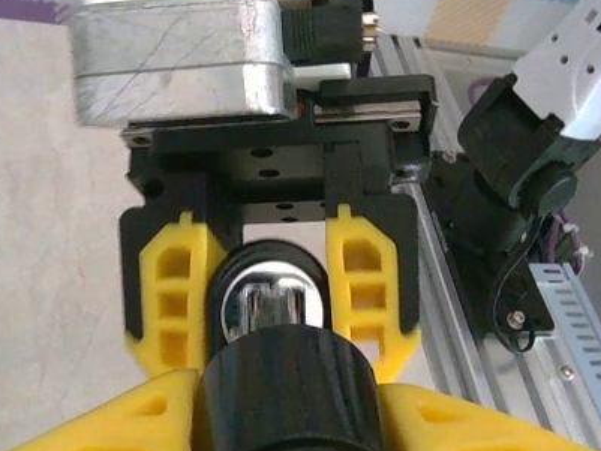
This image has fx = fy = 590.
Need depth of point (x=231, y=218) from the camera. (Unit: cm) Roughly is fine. Approximately 20cm.
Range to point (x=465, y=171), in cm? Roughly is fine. 55cm.
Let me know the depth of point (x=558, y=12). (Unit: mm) 724mm, roughly.
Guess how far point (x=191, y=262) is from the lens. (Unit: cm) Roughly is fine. About 17cm.
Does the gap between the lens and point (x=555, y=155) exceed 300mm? yes
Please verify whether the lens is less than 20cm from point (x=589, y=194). no
